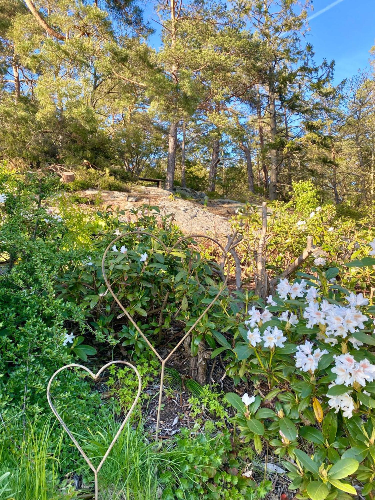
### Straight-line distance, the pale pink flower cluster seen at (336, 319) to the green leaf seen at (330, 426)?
32.0 cm

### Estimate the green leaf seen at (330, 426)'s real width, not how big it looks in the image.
4.4 cm

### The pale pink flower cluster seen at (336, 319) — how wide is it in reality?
17.6 cm

